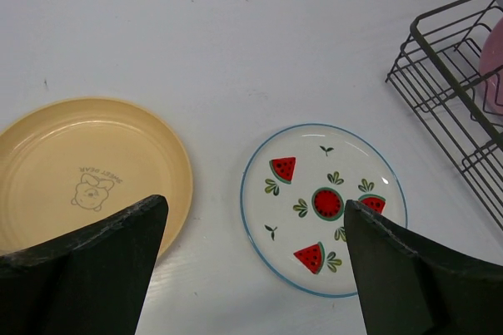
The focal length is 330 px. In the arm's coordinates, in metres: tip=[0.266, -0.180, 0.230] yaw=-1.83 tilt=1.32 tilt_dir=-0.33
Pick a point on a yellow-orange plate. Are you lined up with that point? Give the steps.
Yellow-orange plate: at (82, 179)
Spot straight below the gripper: (207, 268)
Error right in the picture: about -0.135 m
Error up in the picture: about 0.082 m
Picture right, in the arm's axes = (cos(yaw), sin(yaw)) = (cos(-1.83), sin(-1.83)) = (-0.256, -0.967)
Picture up, in the arm's axes = (-sin(yaw), cos(yaw)) = (0.967, -0.256)
Move = error right * picture right + error up * picture up = -0.135 * (-0.256, -0.967) + 0.082 * (0.967, -0.256) = (0.114, 0.110) m
New position = tip + move = (0.266, -0.180) + (0.114, 0.110) = (0.380, -0.070) m
Distance to move = sqrt(0.114^2 + 0.110^2) = 0.158 m
Lined up (within 0.02 m)? 0.158 >= 0.02, so no
